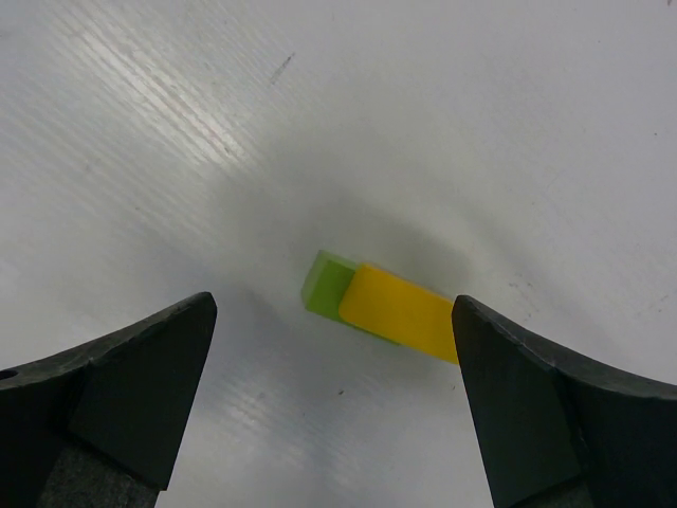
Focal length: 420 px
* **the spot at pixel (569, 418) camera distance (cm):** 7.1
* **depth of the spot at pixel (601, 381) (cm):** 7.3
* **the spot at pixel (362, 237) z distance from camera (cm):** 20.8
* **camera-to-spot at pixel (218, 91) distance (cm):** 18.3
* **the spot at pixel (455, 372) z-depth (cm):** 23.2
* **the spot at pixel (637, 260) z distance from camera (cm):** 24.4
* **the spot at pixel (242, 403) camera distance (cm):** 21.0
